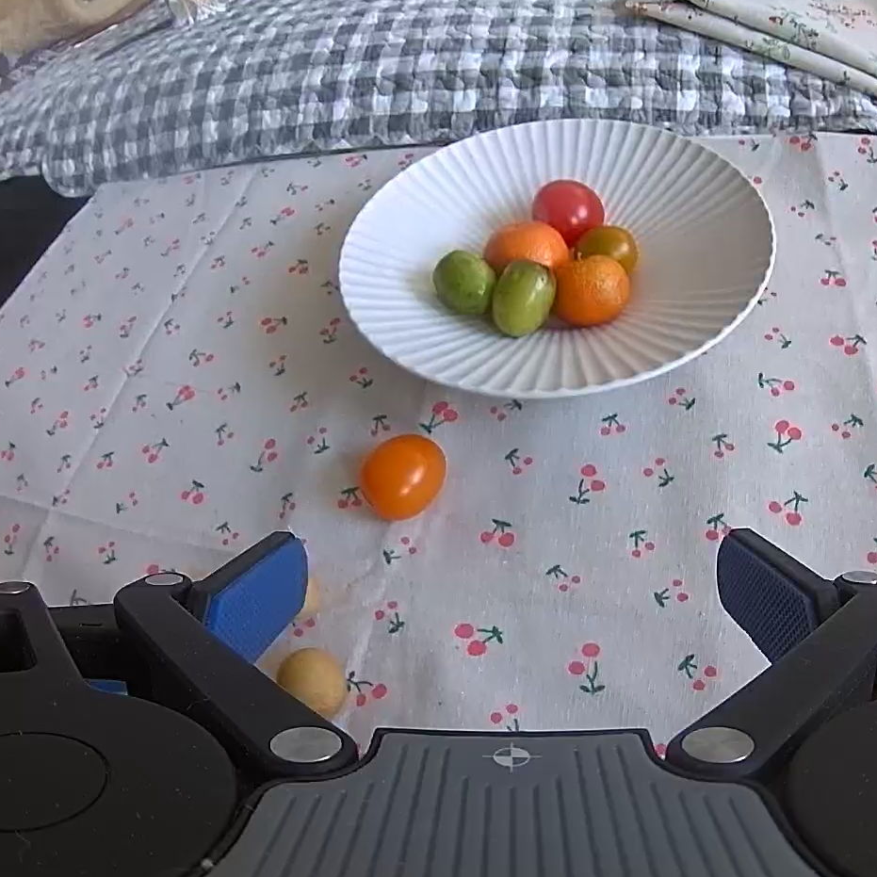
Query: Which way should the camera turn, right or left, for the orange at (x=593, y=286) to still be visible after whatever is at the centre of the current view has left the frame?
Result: Right
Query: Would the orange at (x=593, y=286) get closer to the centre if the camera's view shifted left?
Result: No
